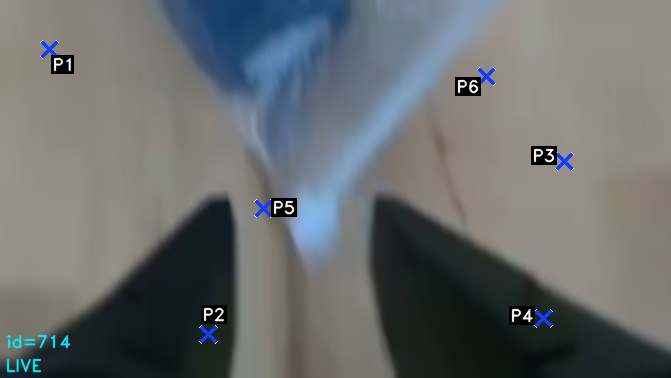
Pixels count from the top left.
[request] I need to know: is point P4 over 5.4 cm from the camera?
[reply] Yep.
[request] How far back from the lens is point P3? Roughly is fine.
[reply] ~18 cm.
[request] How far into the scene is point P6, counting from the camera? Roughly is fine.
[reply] ~19 cm.
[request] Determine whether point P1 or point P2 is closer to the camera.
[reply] Point P2.
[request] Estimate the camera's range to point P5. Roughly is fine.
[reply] ~17 cm.
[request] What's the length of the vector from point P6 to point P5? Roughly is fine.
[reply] ~7 cm.
